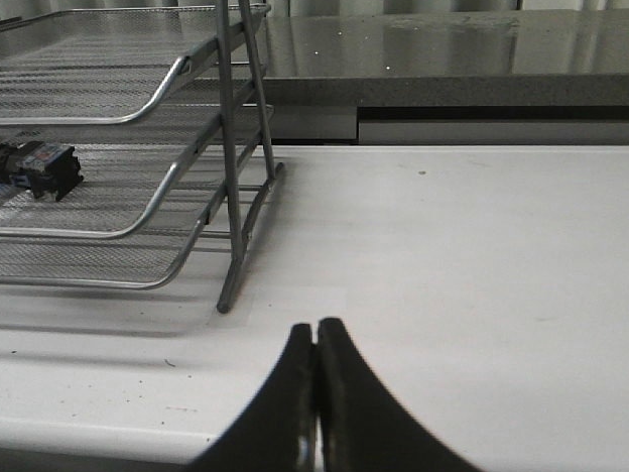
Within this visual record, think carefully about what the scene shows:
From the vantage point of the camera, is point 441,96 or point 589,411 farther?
point 441,96

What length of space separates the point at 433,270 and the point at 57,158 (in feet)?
1.00

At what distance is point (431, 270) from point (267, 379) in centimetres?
35.9

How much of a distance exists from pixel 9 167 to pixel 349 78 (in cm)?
40.9

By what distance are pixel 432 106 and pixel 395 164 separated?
3.72 inches

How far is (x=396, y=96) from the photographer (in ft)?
2.07

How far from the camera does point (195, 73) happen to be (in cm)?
33.8

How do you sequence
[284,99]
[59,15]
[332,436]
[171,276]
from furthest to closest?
[284,99] > [59,15] > [171,276] > [332,436]

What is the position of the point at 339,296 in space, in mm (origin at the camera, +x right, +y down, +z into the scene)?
(20, 49, 405)

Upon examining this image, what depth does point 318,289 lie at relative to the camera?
1.357 ft

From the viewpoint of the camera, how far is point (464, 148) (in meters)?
0.65

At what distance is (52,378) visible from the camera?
0.34m

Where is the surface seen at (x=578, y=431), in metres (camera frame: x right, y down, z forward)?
(0.152, 0.112, 0.293)

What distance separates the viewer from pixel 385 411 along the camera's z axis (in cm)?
7.6

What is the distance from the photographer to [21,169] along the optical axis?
346mm

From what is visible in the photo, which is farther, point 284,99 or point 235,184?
point 284,99

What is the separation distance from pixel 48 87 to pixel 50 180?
107 mm

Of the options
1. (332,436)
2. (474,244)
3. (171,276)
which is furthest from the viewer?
(474,244)

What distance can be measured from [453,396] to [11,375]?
297mm

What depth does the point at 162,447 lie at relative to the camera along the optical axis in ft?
0.98

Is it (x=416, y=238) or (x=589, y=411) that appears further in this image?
(x=416, y=238)

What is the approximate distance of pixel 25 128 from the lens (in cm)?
31.8

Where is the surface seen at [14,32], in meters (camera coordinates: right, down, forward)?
(-0.305, -0.207, 0.503)
